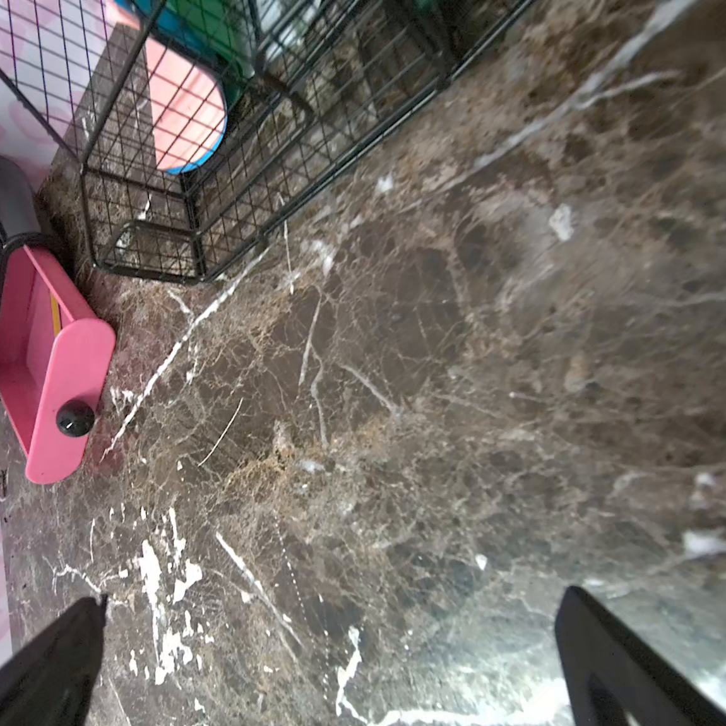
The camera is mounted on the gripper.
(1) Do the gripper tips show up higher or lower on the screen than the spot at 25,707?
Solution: higher
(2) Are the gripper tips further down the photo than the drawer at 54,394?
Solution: yes
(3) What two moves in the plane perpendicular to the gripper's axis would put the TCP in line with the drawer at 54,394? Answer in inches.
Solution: 8.9 in to the left, then 3.5 in down
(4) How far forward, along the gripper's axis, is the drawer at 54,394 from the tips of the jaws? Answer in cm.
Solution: 26.3 cm
